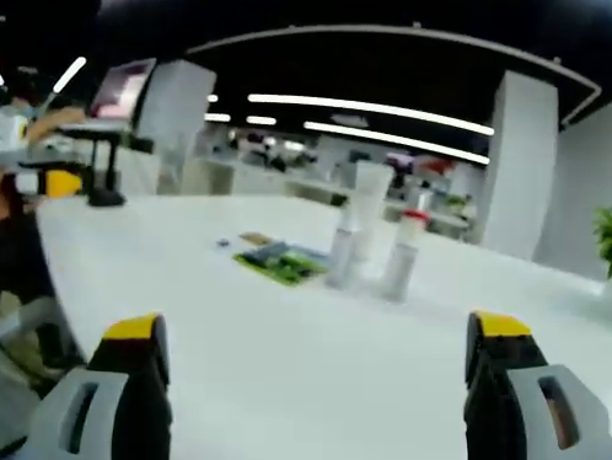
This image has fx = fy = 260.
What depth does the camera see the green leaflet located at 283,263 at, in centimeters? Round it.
41

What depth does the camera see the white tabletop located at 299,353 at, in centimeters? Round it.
22

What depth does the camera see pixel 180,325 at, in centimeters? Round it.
21

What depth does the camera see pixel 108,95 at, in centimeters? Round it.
67

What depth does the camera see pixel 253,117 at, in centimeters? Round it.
478

